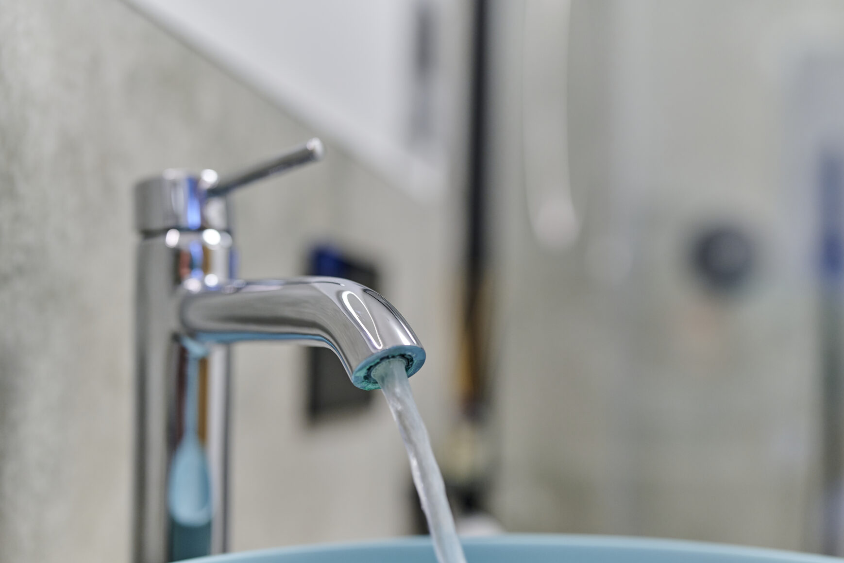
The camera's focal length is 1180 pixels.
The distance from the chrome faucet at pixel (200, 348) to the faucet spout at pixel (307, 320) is 105 mm.
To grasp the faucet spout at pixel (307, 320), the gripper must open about 30 mm.
